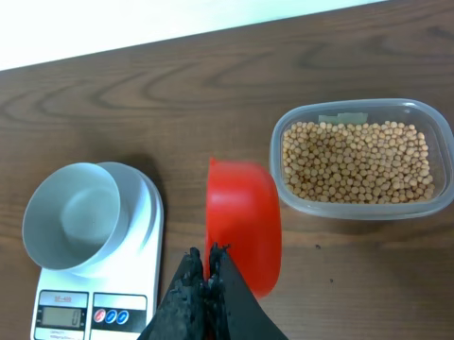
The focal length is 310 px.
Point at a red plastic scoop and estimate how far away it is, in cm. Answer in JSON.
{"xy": [243, 212], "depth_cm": 11.1}
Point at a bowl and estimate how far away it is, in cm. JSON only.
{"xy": [407, 111], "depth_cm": 30.0}
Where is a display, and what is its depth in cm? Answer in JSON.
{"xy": [59, 316], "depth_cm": 35.4}
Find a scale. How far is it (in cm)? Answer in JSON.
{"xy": [96, 300], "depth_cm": 34.8}
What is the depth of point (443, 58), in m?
0.383
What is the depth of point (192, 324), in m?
0.063
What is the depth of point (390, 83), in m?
0.387
